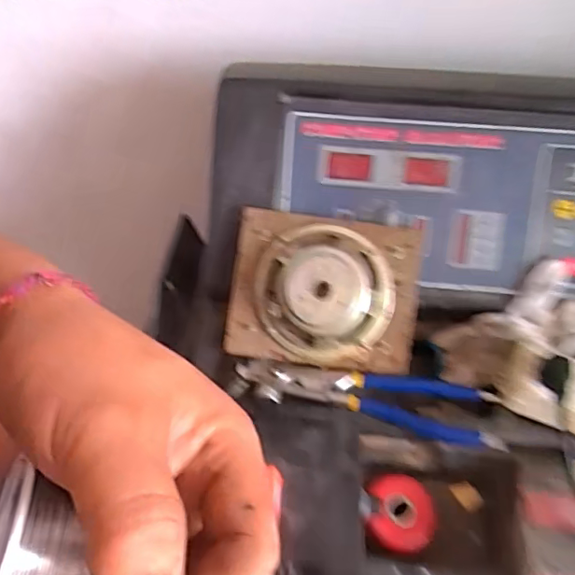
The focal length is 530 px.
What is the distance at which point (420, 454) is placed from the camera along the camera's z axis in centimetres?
46.9

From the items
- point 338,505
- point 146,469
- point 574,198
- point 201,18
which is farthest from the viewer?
point 201,18

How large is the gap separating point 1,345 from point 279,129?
0.372 m

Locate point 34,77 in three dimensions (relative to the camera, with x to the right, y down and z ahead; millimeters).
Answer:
(-319, -266, 703)

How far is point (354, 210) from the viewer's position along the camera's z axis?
500 mm

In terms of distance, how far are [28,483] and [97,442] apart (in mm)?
33

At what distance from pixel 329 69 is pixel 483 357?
0.306 meters

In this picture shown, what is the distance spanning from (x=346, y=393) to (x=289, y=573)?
163 millimetres

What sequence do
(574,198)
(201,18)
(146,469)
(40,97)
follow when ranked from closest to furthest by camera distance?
(146,469)
(574,198)
(201,18)
(40,97)

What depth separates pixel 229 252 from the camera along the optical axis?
54.1 cm

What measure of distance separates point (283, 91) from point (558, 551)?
449 millimetres

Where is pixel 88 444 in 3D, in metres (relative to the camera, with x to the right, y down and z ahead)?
(-0.053, 0.042, 0.148)

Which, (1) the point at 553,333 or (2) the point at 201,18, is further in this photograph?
(2) the point at 201,18

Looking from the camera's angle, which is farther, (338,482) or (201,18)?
(201,18)

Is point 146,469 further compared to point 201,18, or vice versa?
point 201,18

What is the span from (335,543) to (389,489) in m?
0.110

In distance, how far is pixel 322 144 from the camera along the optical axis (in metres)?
0.502

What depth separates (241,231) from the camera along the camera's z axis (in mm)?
510

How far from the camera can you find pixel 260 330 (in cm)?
49.9

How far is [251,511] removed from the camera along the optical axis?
0.540ft

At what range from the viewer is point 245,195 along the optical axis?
51.0cm

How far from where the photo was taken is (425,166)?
1.603ft

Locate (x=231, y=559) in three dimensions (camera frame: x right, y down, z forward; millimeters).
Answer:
(-16, 78, 154)
